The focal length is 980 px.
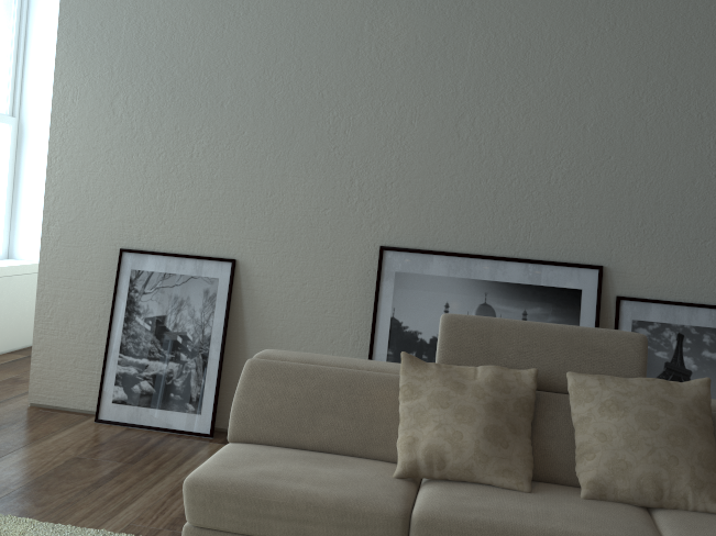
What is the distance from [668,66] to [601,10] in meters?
0.45

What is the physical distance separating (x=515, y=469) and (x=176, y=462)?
198 cm

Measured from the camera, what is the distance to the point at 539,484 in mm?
3608

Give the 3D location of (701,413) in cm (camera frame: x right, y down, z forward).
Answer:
(121, 51, 358)

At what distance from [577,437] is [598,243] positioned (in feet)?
6.12

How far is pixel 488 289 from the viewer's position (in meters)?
5.28

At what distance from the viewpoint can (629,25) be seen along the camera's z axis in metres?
5.16

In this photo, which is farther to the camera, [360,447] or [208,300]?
[208,300]

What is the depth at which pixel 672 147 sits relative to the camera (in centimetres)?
516

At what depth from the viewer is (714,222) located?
5.15m

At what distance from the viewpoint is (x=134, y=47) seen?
555 cm

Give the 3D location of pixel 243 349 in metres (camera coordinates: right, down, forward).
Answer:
(-0.65, 0.46, 5.54)

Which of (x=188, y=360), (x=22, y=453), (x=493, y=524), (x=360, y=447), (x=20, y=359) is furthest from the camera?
(x=20, y=359)

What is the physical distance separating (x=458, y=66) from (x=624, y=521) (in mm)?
2800

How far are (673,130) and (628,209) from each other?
0.47 m

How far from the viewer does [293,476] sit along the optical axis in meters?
3.41

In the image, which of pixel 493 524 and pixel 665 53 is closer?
pixel 493 524

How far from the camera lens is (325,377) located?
388 cm

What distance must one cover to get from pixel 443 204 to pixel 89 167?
2.08 metres

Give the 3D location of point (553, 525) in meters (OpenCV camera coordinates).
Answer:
(0.62, 0.82, 3.19)

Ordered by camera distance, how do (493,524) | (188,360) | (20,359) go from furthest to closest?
(20,359) → (188,360) → (493,524)

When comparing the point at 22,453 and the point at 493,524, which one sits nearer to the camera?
the point at 493,524

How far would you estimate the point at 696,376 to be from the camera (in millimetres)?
5122
